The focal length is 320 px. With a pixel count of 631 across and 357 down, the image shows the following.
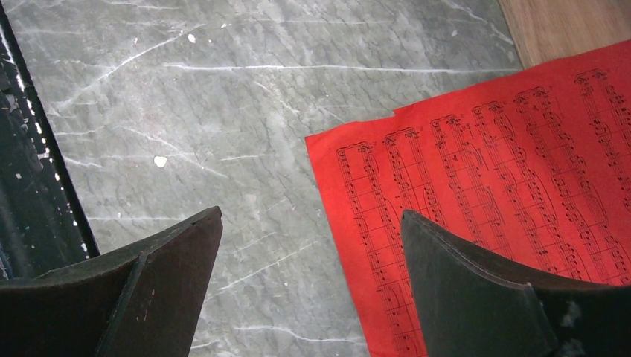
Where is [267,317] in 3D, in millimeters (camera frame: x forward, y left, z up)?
(264, 44, -116)

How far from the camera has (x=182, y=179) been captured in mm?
266

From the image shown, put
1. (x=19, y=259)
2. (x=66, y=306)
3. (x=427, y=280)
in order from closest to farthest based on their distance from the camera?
(x=66, y=306), (x=427, y=280), (x=19, y=259)

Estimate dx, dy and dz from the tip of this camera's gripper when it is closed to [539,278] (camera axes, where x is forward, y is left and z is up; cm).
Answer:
(-7.9, -5.4, -0.4)

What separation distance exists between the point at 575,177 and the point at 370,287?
18.6cm

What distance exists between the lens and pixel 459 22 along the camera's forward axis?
11.07 inches

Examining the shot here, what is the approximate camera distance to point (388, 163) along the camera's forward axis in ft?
0.886

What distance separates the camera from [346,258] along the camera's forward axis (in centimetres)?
26.7

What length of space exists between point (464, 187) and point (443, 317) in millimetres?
187

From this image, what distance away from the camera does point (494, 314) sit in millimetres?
68

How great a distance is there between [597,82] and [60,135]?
17.55 inches

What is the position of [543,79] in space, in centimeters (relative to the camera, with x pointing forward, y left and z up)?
(26.8, -18.6, 8.2)

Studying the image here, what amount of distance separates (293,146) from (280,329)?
15.1cm

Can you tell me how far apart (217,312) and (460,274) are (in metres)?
0.232

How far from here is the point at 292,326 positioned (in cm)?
26.5

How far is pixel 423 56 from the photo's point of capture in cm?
27.9

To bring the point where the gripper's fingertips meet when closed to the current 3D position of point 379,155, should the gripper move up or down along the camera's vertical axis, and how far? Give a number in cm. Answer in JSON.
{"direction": "up", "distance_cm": 3.6}

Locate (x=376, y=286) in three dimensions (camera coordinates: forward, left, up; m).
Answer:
(0.264, -0.045, -0.090)

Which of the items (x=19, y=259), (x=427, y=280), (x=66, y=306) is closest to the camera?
(x=66, y=306)

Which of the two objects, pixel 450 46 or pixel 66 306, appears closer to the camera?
pixel 66 306

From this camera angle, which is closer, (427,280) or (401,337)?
(427,280)

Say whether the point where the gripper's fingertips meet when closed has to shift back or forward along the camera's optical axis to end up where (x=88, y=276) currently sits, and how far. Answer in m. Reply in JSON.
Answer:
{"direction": "back", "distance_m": 0.077}

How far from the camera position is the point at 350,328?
0.876 ft

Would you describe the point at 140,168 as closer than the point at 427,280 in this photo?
No

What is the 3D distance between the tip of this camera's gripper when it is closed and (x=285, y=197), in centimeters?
12.2

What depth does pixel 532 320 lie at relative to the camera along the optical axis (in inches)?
2.20

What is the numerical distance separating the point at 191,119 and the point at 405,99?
0.593 ft
